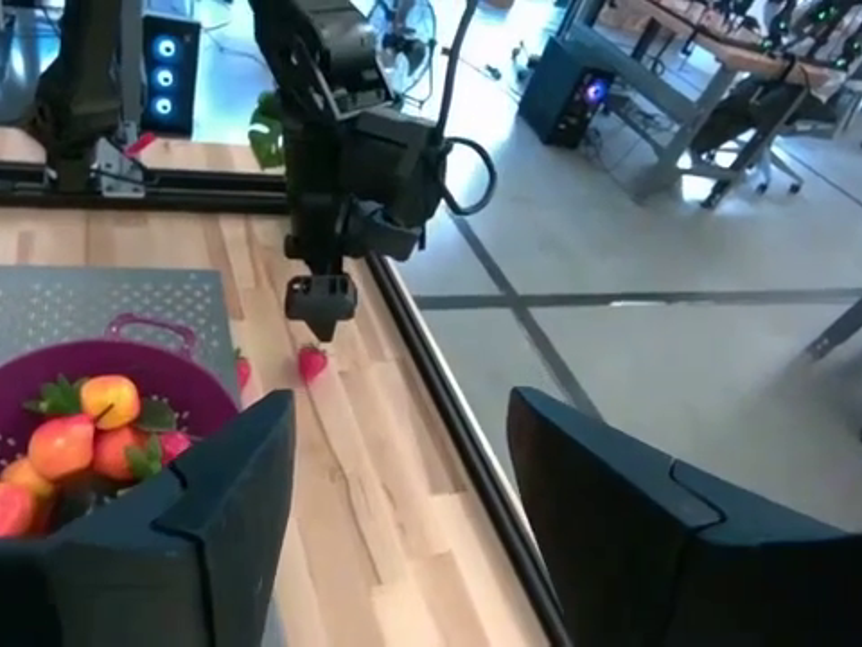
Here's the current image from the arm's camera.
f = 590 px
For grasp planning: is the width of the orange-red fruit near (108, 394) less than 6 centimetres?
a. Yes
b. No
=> a. Yes
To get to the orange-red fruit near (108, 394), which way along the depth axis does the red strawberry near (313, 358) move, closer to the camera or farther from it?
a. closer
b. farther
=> a. closer
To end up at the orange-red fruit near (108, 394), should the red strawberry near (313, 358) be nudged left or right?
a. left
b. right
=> a. left
